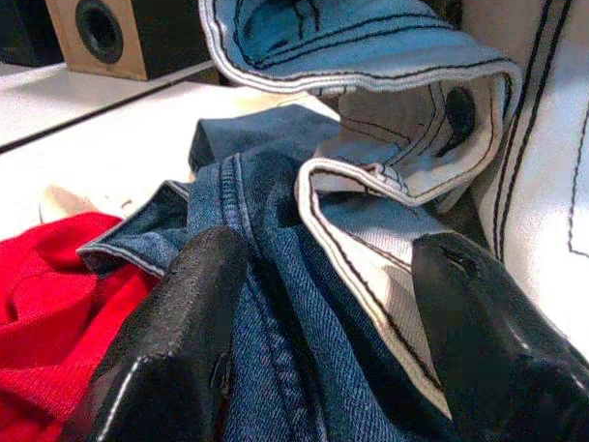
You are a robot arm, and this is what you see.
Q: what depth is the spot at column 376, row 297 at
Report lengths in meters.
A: 0.099 meters
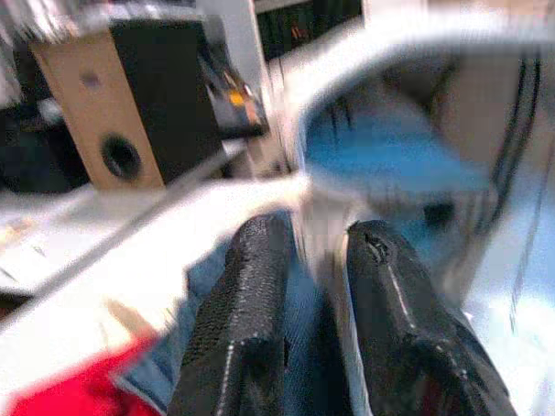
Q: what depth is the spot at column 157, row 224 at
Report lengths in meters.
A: 0.678 meters
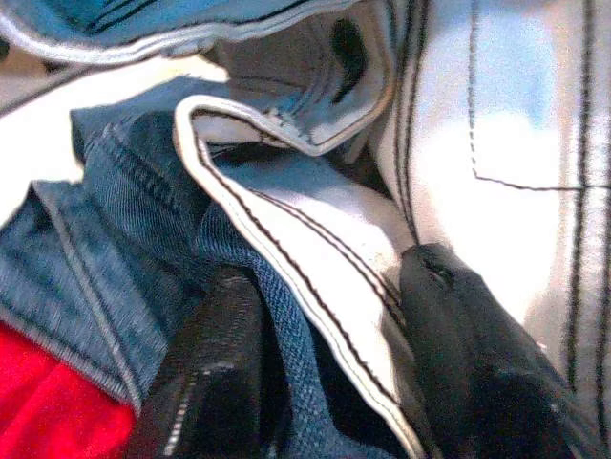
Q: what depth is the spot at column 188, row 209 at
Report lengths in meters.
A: 0.093 meters
